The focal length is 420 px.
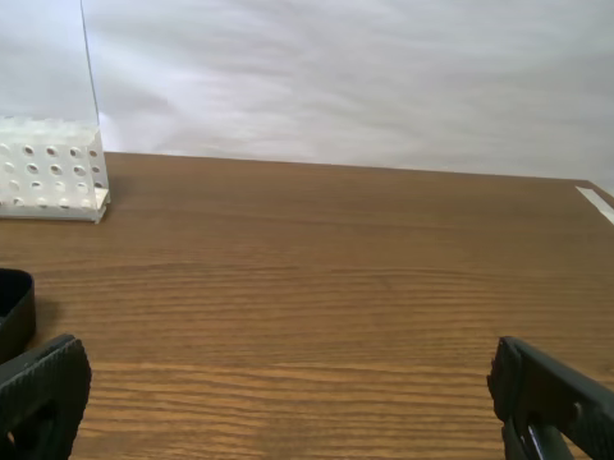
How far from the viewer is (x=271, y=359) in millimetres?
317

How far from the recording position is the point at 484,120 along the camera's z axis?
630 millimetres

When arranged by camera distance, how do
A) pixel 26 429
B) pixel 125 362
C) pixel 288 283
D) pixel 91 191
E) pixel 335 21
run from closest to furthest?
pixel 26 429 < pixel 125 362 < pixel 288 283 < pixel 91 191 < pixel 335 21

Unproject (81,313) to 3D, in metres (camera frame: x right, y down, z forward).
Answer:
(-0.184, 0.068, 0.331)

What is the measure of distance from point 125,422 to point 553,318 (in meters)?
0.374

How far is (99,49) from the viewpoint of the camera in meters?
0.521

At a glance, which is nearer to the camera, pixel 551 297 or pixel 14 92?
pixel 551 297

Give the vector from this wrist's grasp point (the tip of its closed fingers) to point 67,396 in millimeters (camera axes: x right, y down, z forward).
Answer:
(-48, 5, -11)

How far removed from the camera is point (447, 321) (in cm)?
37.8

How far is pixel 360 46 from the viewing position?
0.554m

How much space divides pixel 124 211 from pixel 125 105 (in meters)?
0.181

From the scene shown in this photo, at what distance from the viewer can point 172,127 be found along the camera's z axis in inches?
23.10

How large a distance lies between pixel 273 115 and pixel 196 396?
417mm

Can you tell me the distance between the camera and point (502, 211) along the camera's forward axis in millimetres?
579

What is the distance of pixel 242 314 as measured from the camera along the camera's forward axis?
1.159ft

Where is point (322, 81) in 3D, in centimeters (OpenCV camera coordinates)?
(2.1, -20.4, 57.5)

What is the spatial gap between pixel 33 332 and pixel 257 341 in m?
0.170

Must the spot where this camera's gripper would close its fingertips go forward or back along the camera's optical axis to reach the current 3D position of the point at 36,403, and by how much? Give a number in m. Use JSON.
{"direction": "back", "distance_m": 0.022}

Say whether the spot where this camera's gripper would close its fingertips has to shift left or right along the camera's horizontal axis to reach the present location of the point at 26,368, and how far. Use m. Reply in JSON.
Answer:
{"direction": "left", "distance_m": 0.050}

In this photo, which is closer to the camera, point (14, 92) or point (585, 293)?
point (585, 293)

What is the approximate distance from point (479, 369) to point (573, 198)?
435 mm

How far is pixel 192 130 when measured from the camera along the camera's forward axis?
23.36 inches

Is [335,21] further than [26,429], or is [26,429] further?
[335,21]

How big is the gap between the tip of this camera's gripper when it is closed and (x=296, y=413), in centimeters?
20.4

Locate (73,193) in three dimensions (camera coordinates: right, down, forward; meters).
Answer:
(-0.243, -0.038, 0.424)

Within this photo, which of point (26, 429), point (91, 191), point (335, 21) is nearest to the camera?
point (26, 429)

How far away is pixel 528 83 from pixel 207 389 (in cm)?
59.0
